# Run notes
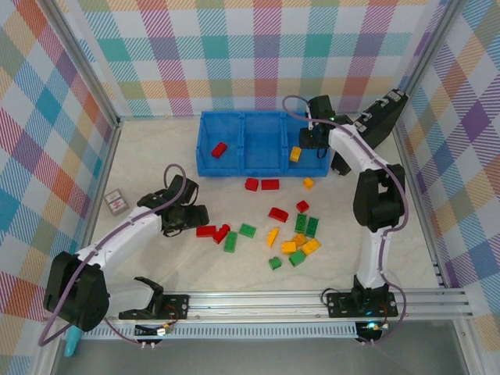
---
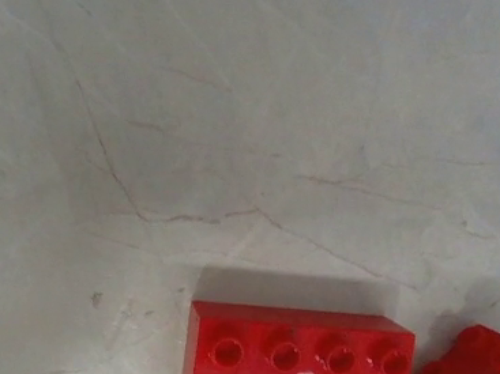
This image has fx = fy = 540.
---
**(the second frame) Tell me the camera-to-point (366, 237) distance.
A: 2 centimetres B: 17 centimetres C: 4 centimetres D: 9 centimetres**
B

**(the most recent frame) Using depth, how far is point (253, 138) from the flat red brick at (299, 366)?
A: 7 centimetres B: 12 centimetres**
A

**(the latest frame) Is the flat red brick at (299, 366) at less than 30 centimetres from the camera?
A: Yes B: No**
A

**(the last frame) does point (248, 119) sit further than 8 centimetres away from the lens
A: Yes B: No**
A

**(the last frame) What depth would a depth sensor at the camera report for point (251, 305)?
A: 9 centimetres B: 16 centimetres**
B

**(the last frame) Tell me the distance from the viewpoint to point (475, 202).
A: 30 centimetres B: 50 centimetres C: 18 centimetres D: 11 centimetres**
C

